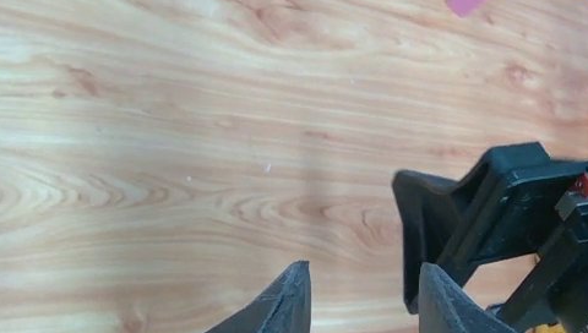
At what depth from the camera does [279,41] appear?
0.479 meters

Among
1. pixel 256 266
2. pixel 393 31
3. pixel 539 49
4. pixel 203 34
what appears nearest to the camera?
pixel 256 266

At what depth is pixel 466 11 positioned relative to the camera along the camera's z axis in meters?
0.581

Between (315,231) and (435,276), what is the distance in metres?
0.313

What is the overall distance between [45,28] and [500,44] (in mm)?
460

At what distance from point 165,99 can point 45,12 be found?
0.318 feet

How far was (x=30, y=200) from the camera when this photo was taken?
364 mm

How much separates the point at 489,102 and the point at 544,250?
40.8cm

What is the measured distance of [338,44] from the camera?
0.505m

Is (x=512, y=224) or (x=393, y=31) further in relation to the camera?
(x=393, y=31)

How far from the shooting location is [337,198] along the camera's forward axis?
17.89 inches

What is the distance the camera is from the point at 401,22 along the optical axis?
21.53 inches

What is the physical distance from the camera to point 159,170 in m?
0.402

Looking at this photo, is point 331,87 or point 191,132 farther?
point 331,87

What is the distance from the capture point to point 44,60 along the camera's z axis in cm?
39.5

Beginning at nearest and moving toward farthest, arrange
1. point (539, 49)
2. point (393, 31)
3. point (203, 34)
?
point (203, 34) → point (393, 31) → point (539, 49)

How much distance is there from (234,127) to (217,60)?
0.058 metres

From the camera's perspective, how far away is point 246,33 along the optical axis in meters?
0.468

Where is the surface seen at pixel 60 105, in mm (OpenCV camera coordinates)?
(-157, -40, 390)

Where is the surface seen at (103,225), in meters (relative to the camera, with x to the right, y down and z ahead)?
(-0.127, 0.041, 0.376)

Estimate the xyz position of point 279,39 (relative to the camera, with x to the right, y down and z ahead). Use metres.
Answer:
(-0.010, -0.110, 0.479)

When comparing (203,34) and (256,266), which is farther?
(203,34)

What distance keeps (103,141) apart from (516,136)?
0.419m
